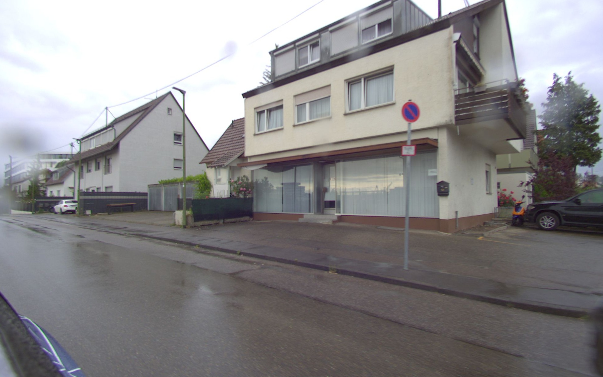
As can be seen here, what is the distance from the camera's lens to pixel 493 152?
52.7 ft

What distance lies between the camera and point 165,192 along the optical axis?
27070mm

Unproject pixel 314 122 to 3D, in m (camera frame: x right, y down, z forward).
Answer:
(0.78, -2.75, 13.73)

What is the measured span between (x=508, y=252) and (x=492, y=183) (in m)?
9.59

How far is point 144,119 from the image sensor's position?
3164 centimetres

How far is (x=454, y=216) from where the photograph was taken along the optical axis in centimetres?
1054

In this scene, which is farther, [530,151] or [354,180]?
[530,151]

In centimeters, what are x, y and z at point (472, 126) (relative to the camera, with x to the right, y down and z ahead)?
(592, -200, 1056)

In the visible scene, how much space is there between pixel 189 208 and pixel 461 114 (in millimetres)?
13266

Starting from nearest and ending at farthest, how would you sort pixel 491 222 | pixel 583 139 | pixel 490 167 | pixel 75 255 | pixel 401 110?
pixel 401 110 < pixel 75 255 < pixel 491 222 < pixel 490 167 < pixel 583 139

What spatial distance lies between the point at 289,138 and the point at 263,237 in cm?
573

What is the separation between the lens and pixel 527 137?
1215 cm

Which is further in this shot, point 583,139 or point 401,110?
point 583,139

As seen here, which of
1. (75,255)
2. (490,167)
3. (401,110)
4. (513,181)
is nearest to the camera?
(401,110)

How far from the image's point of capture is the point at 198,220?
1435 cm

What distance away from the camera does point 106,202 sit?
26892 mm

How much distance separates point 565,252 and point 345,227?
21.3 ft

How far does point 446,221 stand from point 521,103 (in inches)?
186

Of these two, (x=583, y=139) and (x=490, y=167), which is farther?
(x=583, y=139)

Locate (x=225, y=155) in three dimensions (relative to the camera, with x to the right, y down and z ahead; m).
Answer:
(-5.01, -2.19, 21.92)

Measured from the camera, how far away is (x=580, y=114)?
24.8m

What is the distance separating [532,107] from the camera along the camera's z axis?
38.7 feet

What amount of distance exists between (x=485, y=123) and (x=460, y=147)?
1.44 meters
